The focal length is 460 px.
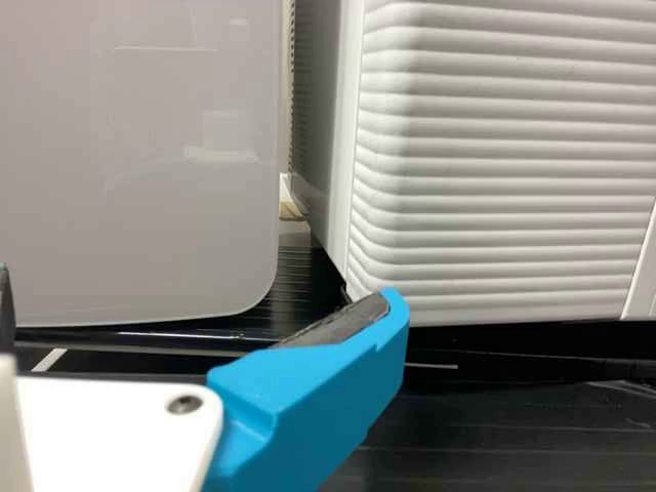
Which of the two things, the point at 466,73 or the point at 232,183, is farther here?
the point at 232,183

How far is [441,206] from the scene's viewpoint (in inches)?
6.89

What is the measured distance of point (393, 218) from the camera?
17.7 cm

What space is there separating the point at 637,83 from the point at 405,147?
8.3cm

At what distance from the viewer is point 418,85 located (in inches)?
6.29

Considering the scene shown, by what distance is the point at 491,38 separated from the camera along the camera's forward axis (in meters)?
0.15

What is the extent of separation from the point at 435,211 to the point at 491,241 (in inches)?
1.03

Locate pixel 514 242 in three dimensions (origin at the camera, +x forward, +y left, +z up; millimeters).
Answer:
(182, -73, 1)

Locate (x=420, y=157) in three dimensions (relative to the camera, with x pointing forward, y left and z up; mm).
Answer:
(169, -34, 32)

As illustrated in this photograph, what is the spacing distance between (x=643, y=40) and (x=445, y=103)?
7.0cm

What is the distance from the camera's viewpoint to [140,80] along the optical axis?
0.635ft

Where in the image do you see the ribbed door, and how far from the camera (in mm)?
(513, 154), 169 mm

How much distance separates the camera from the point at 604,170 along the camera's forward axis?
0.564 ft

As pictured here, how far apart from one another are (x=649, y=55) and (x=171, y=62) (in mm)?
178

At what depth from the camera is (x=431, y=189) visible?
0.567 feet

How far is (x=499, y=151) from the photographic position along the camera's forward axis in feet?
0.55
